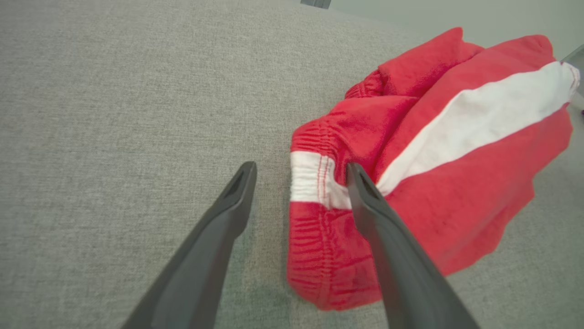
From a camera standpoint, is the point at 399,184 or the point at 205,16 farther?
the point at 205,16

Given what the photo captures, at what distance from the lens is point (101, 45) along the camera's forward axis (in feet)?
0.551

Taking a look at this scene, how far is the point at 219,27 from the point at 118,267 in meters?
0.208

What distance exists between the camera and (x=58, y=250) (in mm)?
101

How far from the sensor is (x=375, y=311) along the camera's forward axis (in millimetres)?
121

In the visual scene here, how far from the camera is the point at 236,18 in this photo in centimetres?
22.6

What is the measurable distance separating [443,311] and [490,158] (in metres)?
0.096

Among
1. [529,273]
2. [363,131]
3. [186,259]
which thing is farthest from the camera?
[529,273]

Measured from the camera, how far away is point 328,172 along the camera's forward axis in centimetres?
9.9

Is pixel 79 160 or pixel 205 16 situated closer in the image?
pixel 79 160

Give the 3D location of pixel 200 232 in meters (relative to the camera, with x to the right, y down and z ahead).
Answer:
(-0.029, 0.023, 0.068)

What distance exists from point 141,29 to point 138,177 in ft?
0.475

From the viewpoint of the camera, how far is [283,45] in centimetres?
21.7

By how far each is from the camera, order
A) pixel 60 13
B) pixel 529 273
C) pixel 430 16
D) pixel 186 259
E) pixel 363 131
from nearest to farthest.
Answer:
1. pixel 186 259
2. pixel 363 131
3. pixel 529 273
4. pixel 60 13
5. pixel 430 16

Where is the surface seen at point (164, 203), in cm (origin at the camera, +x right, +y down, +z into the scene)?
(-7.1, 2.6, 12.1)

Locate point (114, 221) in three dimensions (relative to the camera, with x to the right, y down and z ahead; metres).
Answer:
(-0.093, 0.033, 0.112)

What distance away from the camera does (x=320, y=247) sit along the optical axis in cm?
9.3

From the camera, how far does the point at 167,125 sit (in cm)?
14.4

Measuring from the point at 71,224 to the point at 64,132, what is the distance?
0.059 metres

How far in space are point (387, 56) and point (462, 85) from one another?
0.499 ft

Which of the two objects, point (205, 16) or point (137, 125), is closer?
point (137, 125)

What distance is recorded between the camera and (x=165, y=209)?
12.0 cm

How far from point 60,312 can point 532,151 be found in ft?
0.816
